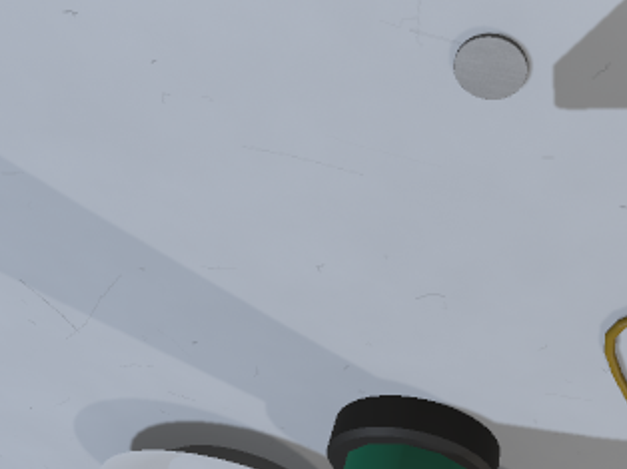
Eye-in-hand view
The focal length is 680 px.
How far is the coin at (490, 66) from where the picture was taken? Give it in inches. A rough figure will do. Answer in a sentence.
I'd say 7 inches.
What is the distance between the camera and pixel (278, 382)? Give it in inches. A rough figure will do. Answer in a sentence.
Its depth is about 14 inches.
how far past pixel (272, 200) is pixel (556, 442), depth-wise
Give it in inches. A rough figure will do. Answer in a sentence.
Pixel (556, 442) sits 3 inches further back.
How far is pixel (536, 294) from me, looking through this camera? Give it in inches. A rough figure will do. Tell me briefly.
Looks like 10 inches.
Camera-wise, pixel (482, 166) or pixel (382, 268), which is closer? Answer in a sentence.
Pretty sure it's pixel (482, 166).
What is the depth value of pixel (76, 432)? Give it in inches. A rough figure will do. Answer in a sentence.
I'd say 19 inches.
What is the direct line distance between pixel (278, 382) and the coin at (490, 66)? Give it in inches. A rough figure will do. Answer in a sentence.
It's about 9 inches.
